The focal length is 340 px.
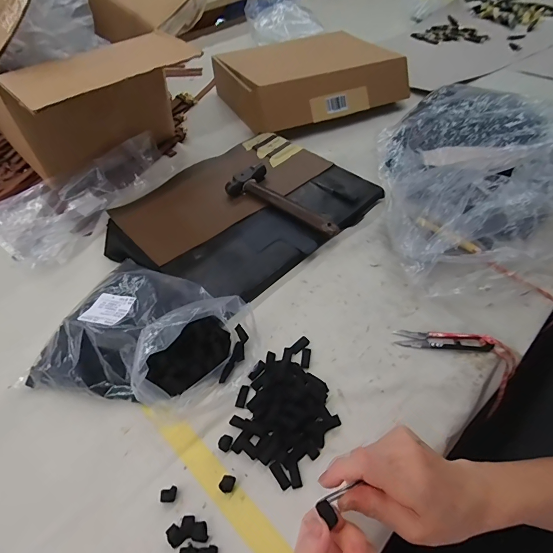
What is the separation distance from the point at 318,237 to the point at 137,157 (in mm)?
351

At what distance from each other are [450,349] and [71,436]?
1.374 ft

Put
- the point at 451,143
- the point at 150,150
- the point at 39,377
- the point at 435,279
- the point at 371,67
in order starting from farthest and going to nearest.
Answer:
the point at 371,67, the point at 150,150, the point at 451,143, the point at 435,279, the point at 39,377

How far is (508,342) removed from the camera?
1.334ft

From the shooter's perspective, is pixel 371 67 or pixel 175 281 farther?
pixel 371 67

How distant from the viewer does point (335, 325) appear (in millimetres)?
420

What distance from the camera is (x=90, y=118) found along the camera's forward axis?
55.5cm

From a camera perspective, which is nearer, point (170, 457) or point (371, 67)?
point (170, 457)

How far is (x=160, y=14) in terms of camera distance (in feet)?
1.818

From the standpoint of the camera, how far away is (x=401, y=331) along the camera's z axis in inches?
16.19

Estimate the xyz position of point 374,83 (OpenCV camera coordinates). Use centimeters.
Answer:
(21.5, -42.2, 75.2)

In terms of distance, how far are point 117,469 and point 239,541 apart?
135 mm

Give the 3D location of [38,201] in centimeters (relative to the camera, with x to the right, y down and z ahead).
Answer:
(-38.2, -12.0, 55.2)

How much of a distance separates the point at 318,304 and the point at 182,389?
191 mm

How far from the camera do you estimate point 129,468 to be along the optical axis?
33.2 cm

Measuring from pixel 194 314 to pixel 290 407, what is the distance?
0.135m

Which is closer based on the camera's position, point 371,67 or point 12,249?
point 12,249

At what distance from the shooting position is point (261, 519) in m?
0.299

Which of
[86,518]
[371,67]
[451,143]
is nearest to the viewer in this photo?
[86,518]

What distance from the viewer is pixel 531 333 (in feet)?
1.363

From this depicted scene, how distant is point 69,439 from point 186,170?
44.8cm

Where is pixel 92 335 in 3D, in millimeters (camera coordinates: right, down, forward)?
(-188, 60, 351)

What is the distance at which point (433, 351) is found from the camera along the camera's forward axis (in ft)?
1.283
